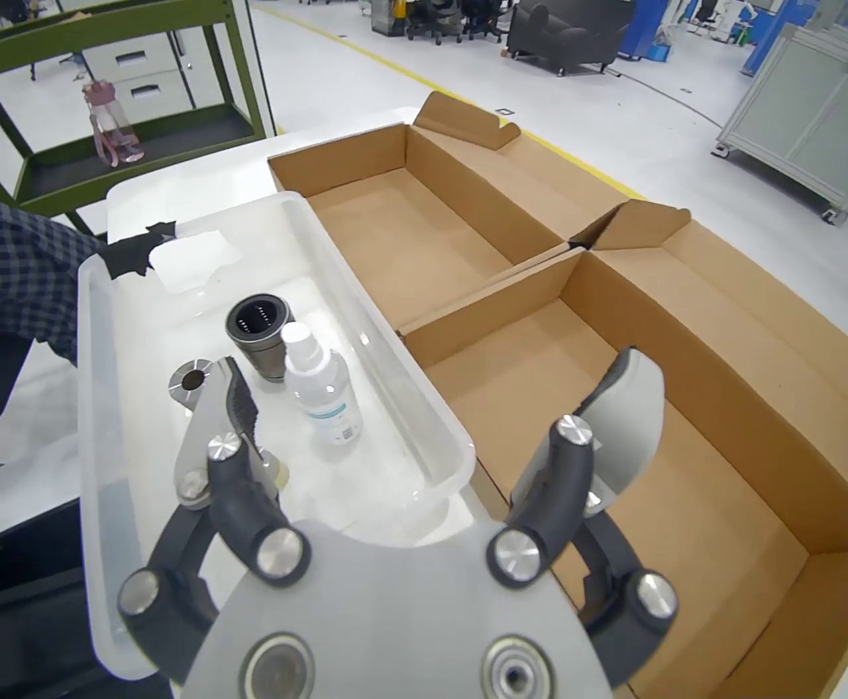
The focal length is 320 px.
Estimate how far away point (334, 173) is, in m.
0.461
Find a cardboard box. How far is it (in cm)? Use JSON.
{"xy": [434, 210], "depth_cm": 44.9}
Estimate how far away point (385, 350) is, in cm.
22.7
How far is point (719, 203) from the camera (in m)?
1.691
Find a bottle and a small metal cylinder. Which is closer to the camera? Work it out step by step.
Bottle: at (316, 372), depth ≈ 18.1 cm
Small metal cylinder: at (254, 321), depth ≈ 27.8 cm
Depths: 18.1 < 27.8
Answer: bottle
